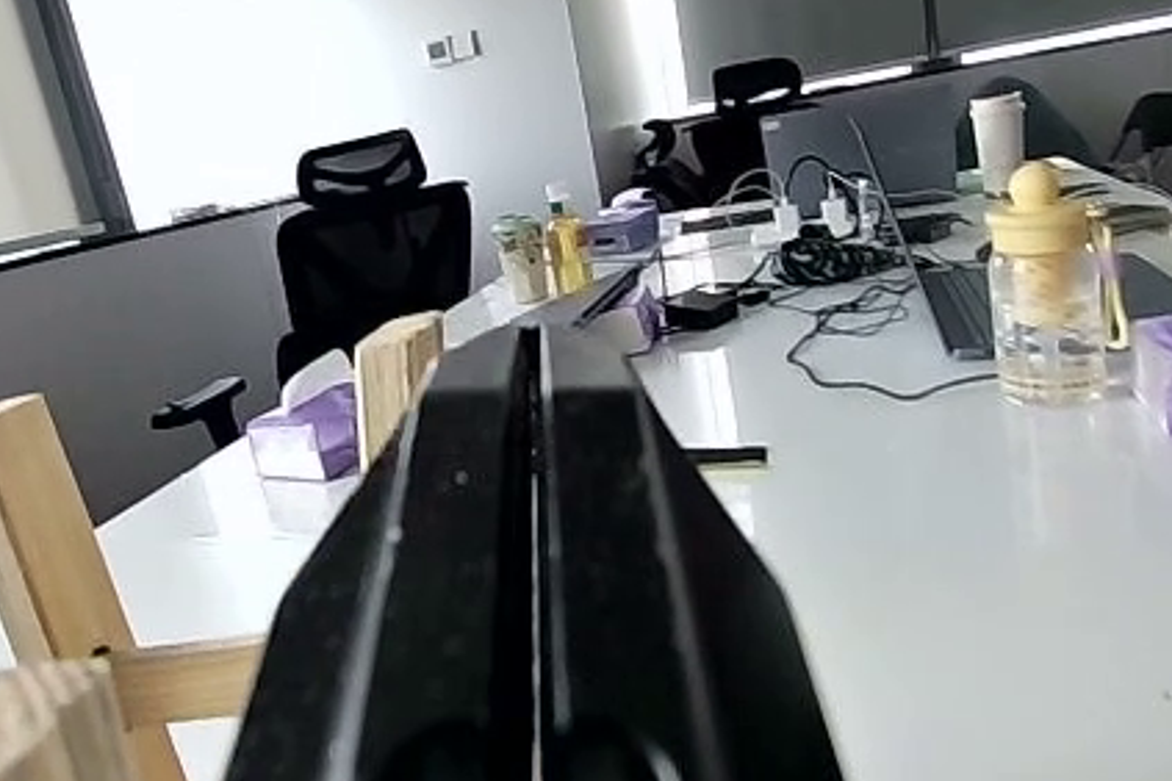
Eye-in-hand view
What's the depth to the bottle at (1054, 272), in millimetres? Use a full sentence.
The distance from the camera to the bottle at (1054, 272) is 650 mm.
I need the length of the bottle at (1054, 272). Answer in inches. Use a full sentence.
The true length of the bottle at (1054, 272), not its pixel size, is 7.4 in.
